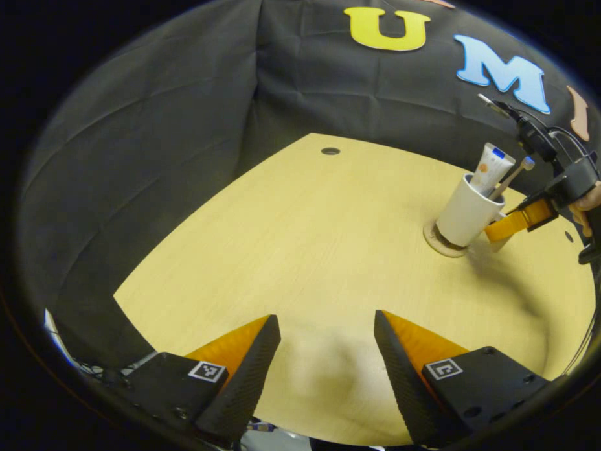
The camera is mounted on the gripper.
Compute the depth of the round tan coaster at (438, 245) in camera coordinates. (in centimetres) 31.0 cm
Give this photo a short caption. Robot grippers at a toothbrush cup
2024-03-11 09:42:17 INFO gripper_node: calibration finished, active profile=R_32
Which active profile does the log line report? R_32
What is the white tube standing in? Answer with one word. Cup
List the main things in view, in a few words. Table, cup, tube, toothbrush, coaster, grippers, letters, black cloth
